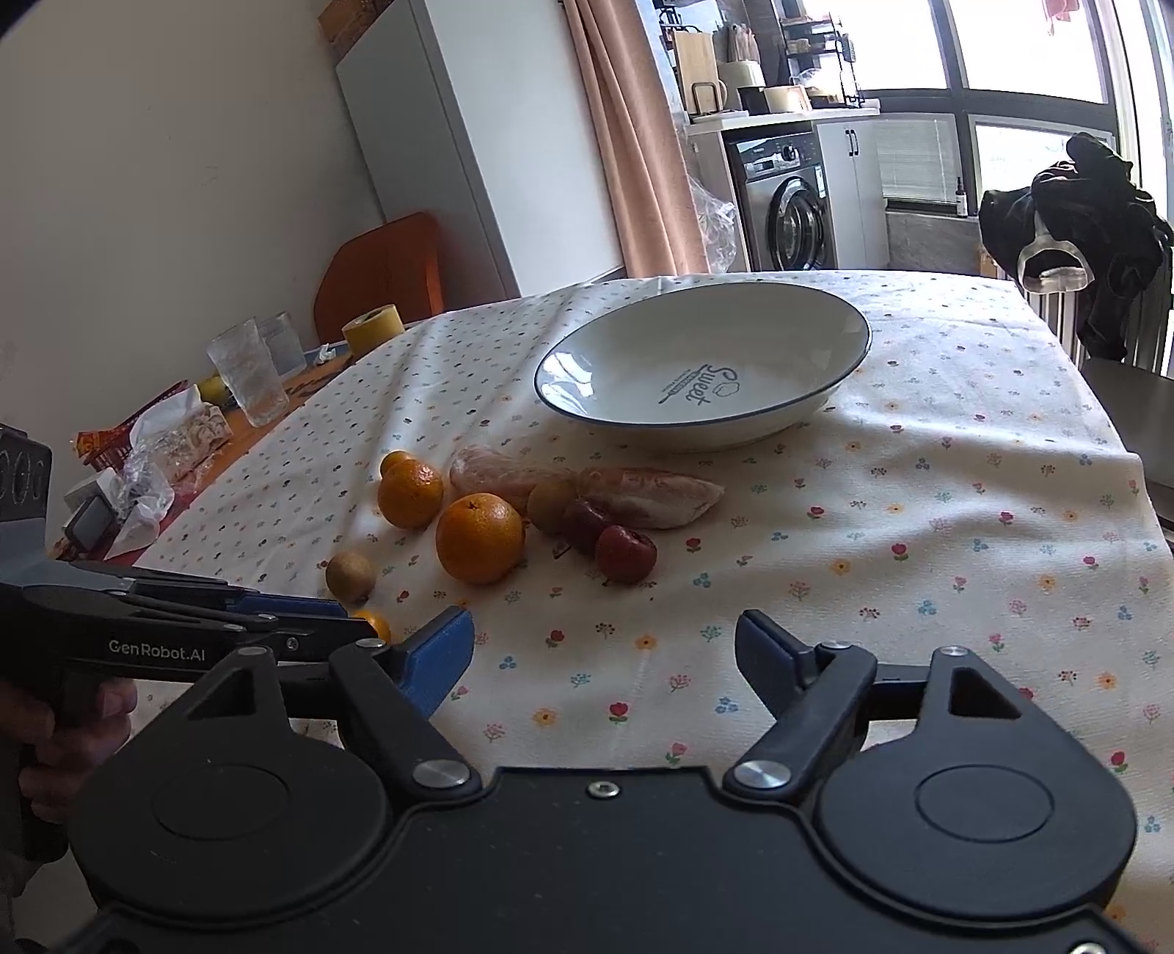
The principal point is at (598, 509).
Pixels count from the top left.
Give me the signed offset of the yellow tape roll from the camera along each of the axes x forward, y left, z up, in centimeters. [65.4, 30.0, 20.3]
